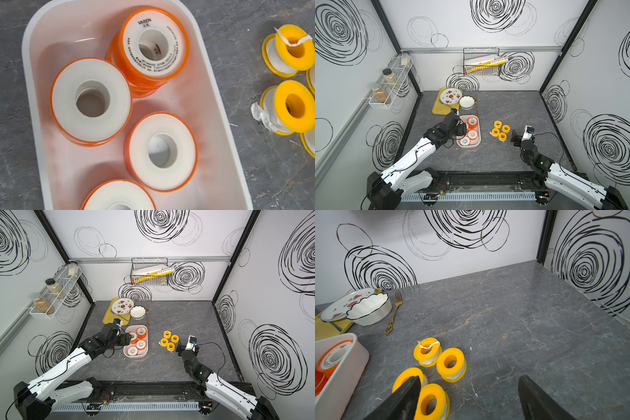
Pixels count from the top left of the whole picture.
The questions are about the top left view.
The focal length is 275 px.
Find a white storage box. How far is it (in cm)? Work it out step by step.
Location: (223, 124)
Edge pixels: (38, 168), (233, 139)
Span in the image = √((233 − 38)² + (168 − 139)²) = 197 px
Actual span ≈ 16.4 cm
Distance from the camera = focal length × actual span / span in the image = 275 × 16.4 / 197 = 22.9 cm
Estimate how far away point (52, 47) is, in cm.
28.1
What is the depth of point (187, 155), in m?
0.270
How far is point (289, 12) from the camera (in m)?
0.386
